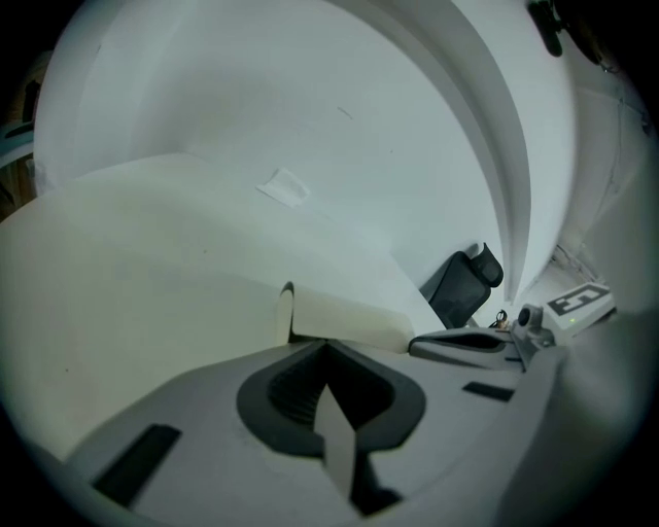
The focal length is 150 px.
I want to know how far the spot at pixel (438, 201) is from the camera.
=> I'd estimate 51.2 cm.
What depth does the camera see the spot at pixel (362, 170) at?
=> Close to 41.0 cm.
How far does the spot at pixel (263, 265) lie from the point of view of this shot?
=> 17.2 cm from the camera.
Guess how far the spot at pixel (393, 126) is from the lens.
=> The camera is 33.7 cm from the spot at pixel (393, 126).
What's the depth to the spot at pixel (436, 318)?
=> About 37.2 cm from the camera.
Distance between the spot at pixel (444, 296) and the spot at pixel (436, 318) please
=> They're about 55.3 cm apart.
What's the depth to the spot at pixel (444, 296)?
=> 77.8 cm.
